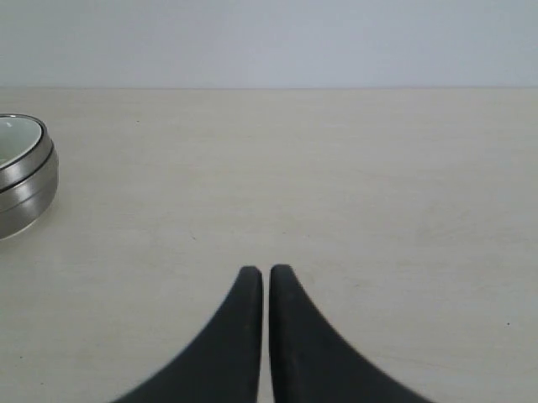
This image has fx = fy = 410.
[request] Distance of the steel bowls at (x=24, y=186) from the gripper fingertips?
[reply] Around 323 millimeters to the steel bowls.
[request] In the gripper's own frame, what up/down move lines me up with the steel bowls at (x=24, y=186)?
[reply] You'd move 57 millimeters down.
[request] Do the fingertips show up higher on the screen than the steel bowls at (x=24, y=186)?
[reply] No.
